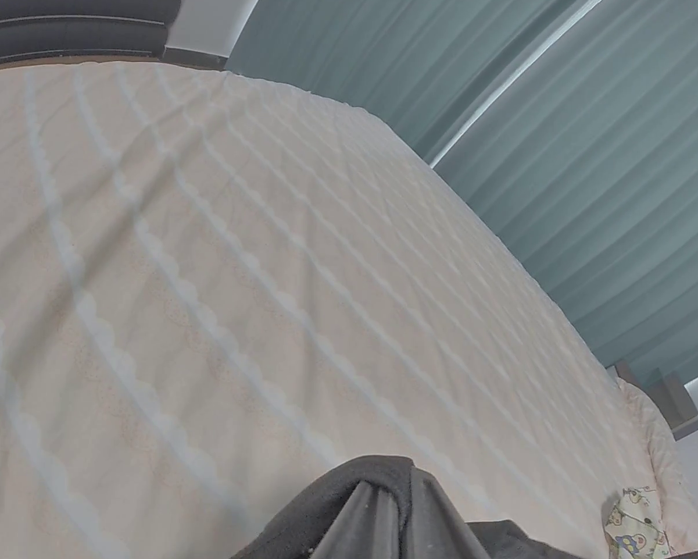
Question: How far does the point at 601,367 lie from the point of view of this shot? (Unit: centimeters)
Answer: 86.2 cm

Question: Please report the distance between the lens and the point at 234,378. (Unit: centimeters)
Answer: 22.0 cm

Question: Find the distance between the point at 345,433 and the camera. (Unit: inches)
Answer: 9.2 in

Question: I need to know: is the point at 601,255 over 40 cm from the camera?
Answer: Yes

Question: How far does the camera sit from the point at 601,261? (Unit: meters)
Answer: 1.096 m

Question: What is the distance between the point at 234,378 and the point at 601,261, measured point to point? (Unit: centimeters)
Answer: 152.6 cm

